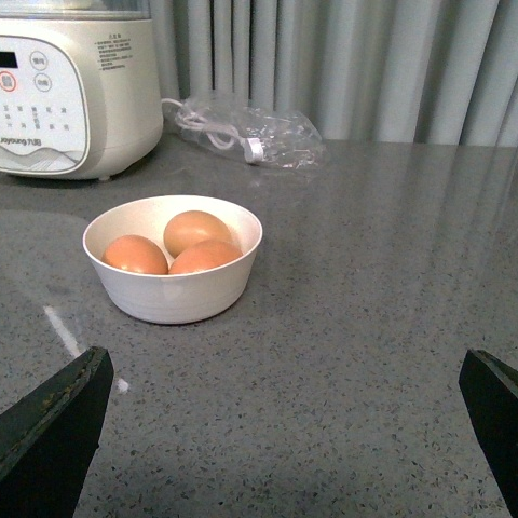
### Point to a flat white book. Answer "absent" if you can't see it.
absent

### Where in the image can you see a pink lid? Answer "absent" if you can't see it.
absent

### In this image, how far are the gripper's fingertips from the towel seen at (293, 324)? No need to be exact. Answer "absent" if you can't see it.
absent

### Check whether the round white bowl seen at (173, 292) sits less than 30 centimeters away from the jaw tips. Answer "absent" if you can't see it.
Yes.

